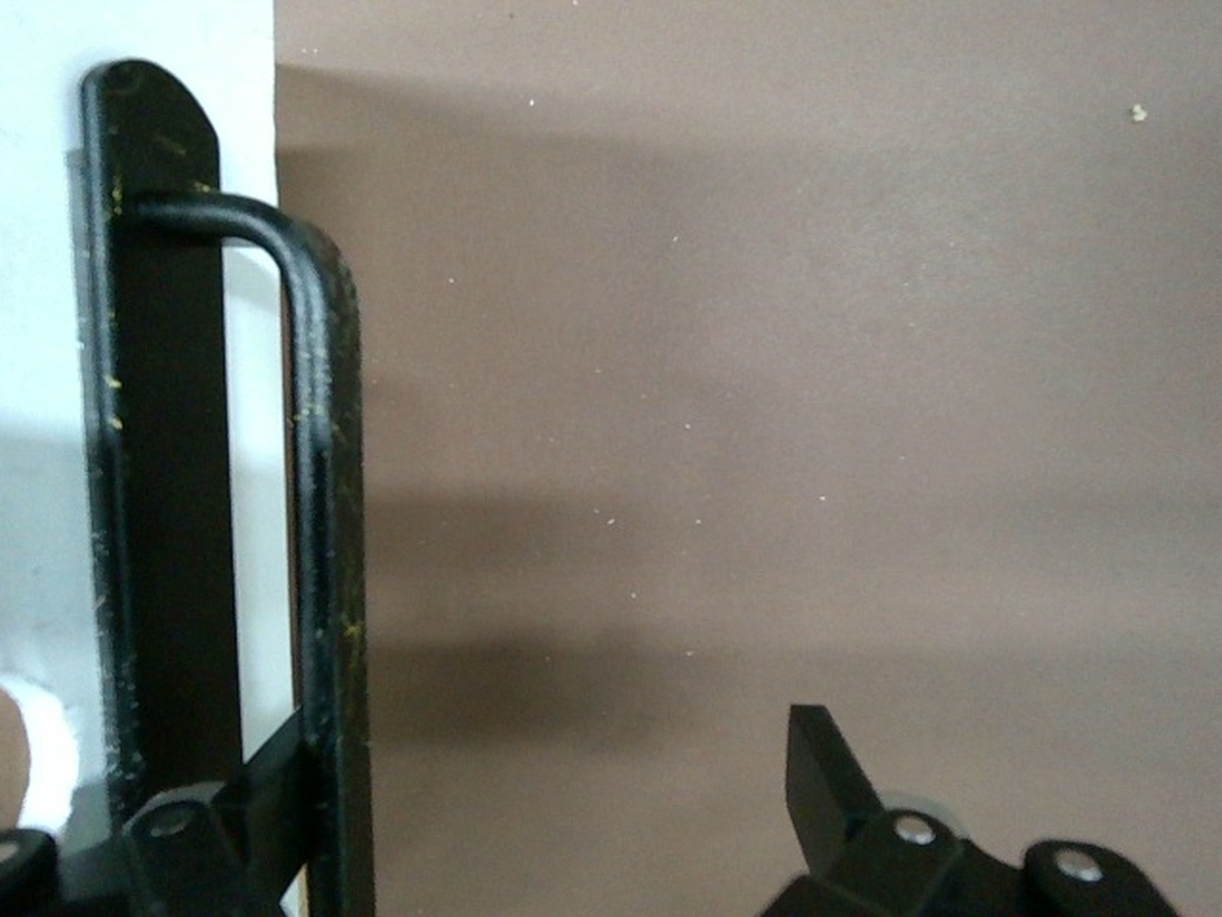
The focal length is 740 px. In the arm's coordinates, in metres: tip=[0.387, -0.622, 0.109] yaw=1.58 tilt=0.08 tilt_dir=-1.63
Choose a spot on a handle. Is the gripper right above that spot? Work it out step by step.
Handle: pixel (321, 554)
Going straight down, the gripper lands at: (615, 603)
Gap right in the image ≈ -0.032 m
Gap up in the image ≈ 0.052 m
Image right, in the arm's axes = (cos(yaw), sin(yaw)) = (cos(1.58), sin(1.58)) = (-0.009, 1.000)
Image up, in the arm's axes = (-sin(yaw), cos(yaw)) = (-1.000, -0.009)
Move = gap right × image right + gap up × image up = -0.032 × (-0.009, 1.000) + 0.052 × (-1.000, -0.009) = (-0.052, -0.032) m
New position = tip + move = (0.387, -0.622) + (-0.052, -0.032) = (0.335, -0.654) m
Length of the move = √((-0.052)² + (-0.032)²) = 0.061 m
Lined up (within 0.02 m)? 0.061 ≥ 0.02, so no
